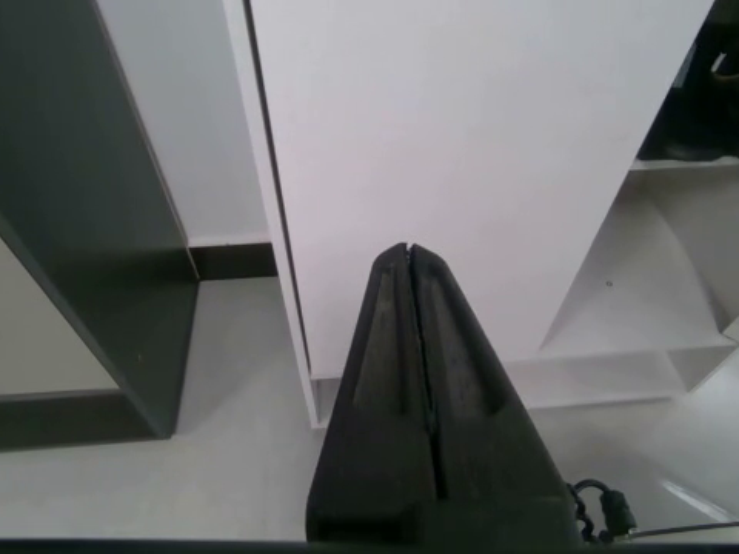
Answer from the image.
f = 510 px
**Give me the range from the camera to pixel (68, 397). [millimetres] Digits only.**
463

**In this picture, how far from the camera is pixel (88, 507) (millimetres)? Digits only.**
509

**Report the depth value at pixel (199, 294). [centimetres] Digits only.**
69.1

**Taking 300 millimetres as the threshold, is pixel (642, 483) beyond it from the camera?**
yes

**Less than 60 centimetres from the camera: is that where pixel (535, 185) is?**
yes

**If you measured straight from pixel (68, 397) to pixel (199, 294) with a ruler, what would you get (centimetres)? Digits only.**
24.9

